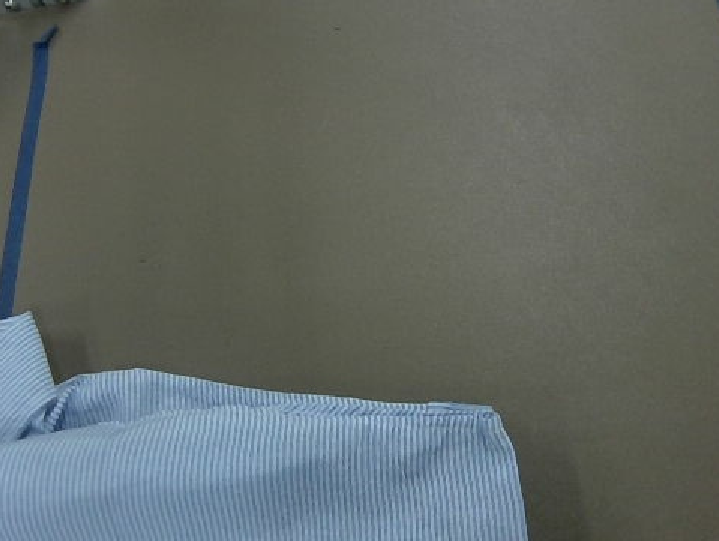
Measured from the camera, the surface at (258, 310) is 0.34 m away.
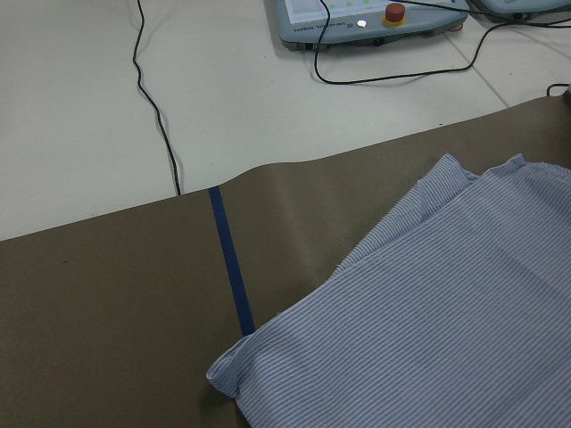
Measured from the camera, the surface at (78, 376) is 0.30 m away.
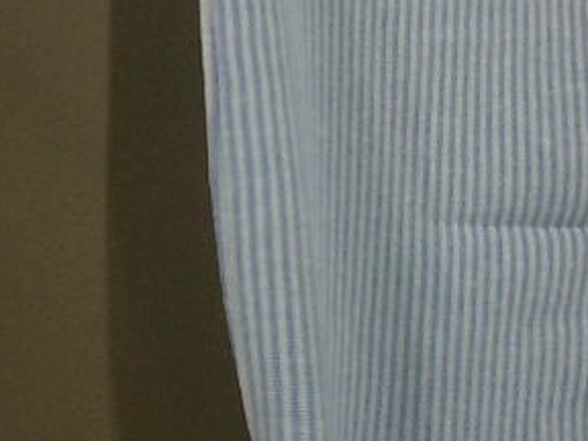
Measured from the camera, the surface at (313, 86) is 0.19 m away.
